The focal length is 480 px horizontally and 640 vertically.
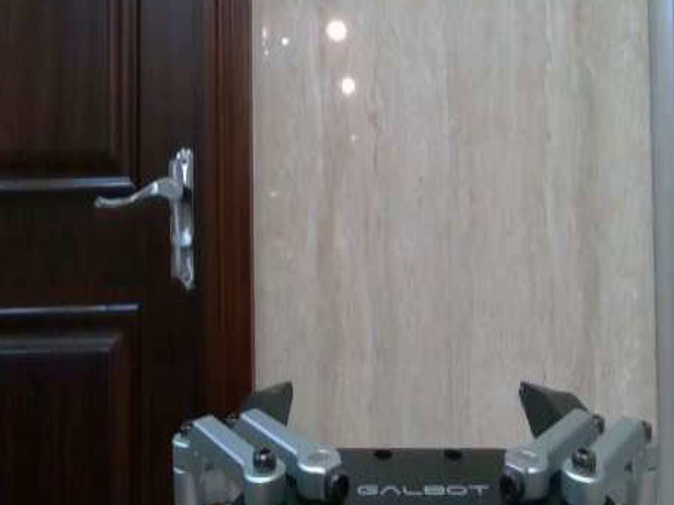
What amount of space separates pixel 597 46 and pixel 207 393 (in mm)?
576

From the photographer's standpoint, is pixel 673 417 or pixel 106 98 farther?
pixel 106 98

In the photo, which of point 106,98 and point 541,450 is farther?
point 106,98

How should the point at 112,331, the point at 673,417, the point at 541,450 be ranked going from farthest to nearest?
the point at 112,331 > the point at 673,417 > the point at 541,450

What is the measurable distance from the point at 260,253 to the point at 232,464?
18.07 inches

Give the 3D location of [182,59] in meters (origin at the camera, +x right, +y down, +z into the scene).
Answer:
(-0.218, -0.207, 0.695)

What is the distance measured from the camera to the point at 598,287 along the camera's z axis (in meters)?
0.561

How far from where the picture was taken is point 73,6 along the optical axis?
0.709m

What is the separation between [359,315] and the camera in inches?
22.89

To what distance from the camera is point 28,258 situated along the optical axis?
0.711 m

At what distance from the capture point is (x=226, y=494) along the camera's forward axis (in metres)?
0.152

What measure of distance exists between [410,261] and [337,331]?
110mm

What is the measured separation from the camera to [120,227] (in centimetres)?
70.2

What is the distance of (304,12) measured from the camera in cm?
59.0

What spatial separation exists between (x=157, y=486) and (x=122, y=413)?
0.300 feet

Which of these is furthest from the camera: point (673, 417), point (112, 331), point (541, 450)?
point (112, 331)

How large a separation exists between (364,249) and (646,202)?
1.172 ft

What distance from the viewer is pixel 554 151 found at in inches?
22.32

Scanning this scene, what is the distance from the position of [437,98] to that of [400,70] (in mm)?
52

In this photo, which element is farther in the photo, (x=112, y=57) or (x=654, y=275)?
(x=112, y=57)

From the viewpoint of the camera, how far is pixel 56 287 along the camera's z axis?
2.322 feet

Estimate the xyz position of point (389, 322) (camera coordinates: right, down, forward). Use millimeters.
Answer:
(65, 64, 579)

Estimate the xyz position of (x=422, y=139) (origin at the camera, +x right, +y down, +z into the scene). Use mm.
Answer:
(107, -105, 578)
